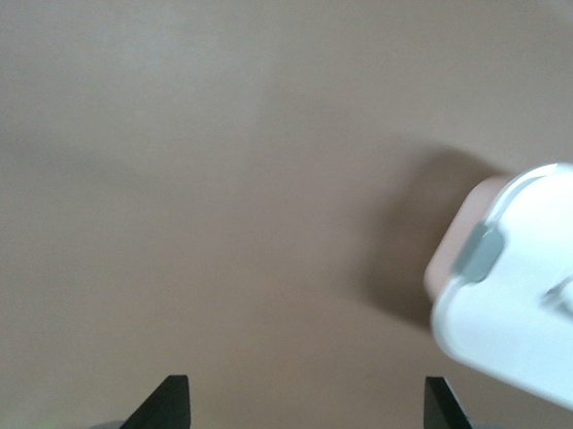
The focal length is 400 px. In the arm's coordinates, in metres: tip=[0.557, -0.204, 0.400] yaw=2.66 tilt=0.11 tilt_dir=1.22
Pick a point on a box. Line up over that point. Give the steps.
Box: pixel (557, 320)
Where the gripper would land: (320, 245)
Error right in the picture ≈ 0.223 m
Error up in the picture ≈ -0.048 m
Picture right, in the arm's axes = (cos(yaw), sin(yaw)) = (cos(2.66), sin(2.66)) = (-0.886, 0.463)
Picture up, in the arm's axes = (-sin(yaw), cos(yaw)) = (-0.463, -0.886)
Move = error right × picture right + error up × picture up = 0.223 × (-0.886, 0.463) + (-0.048) × (-0.463, -0.886) = (-0.175, 0.146) m
New position = tip + move = (0.557, -0.204) + (-0.175, 0.146) = (0.382, -0.058) m
Distance to move = √((-0.175)² + 0.146²) = 0.228 m
Lined up before moving (within 0.02 m)? 0.228 ≥ 0.02, so no
